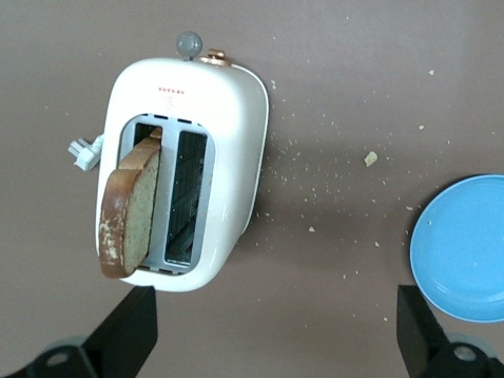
the glossy white toaster near (232, 156) lateral side relative to the gripper: left
the glossy white toaster near (232, 156) forward offset from the fingertips along the gripper's pointing direction: 211 mm
up-down alignment to the glossy white toaster near (232, 156), tool frame: 28 mm up
